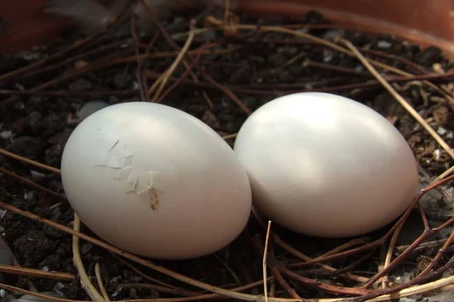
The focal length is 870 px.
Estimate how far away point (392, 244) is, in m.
0.171
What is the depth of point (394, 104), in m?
0.204
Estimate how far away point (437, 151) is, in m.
0.193
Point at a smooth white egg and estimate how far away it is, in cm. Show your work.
Location: (155, 182)
Endpoints: (66, 144), (246, 220)
Size in the image = sqrt((246 - 66)**2 + (220 - 144)**2) = 195 px
True size ~ 3.6 cm
Distance = focal length * true size / size in the image = 870 * 3.6 / 195 = 16.1 cm
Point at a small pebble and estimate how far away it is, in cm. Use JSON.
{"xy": [91, 108], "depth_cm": 20.4}
